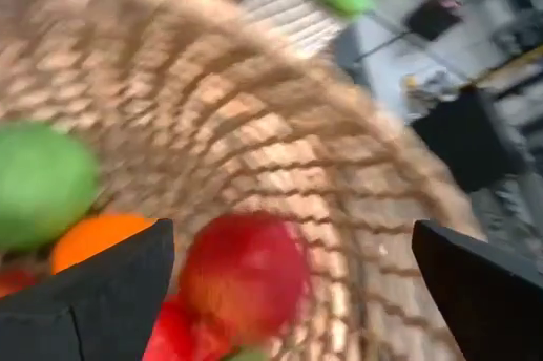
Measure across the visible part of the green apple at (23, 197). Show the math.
Real size: about 7.6 cm
Edge pixels: (8, 125), (34, 247)
Size in the image = sqrt((34 - 8)^2 + (247 - 125)^2) = 125 px
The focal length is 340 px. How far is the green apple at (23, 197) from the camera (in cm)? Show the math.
Distance from the camera = focal length * real size / size in the image = 340 * 7.6 / 125 = 20.7 cm
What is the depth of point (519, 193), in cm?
223.0
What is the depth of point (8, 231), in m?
0.20
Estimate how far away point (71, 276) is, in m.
0.07
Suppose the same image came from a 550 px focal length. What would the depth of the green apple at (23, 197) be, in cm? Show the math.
Distance from the camera = focal length * real size / size in the image = 550 * 7.6 / 125 = 33.4 cm
